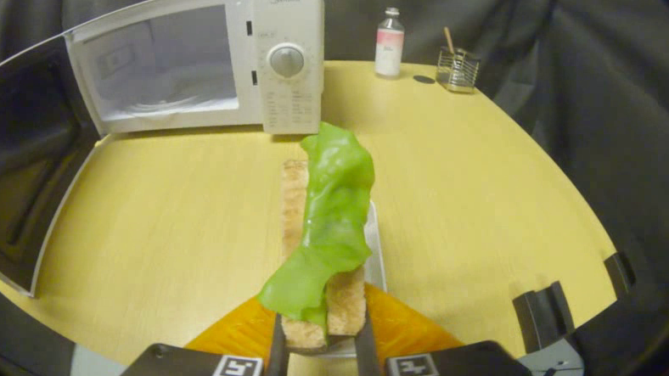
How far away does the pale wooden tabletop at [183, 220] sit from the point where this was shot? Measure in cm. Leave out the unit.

27.2

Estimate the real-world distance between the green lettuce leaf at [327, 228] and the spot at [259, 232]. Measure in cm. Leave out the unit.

18.1

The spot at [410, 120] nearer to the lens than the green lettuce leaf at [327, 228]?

No.

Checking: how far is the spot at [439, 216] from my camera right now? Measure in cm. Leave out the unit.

29.2

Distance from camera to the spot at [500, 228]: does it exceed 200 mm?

Yes.

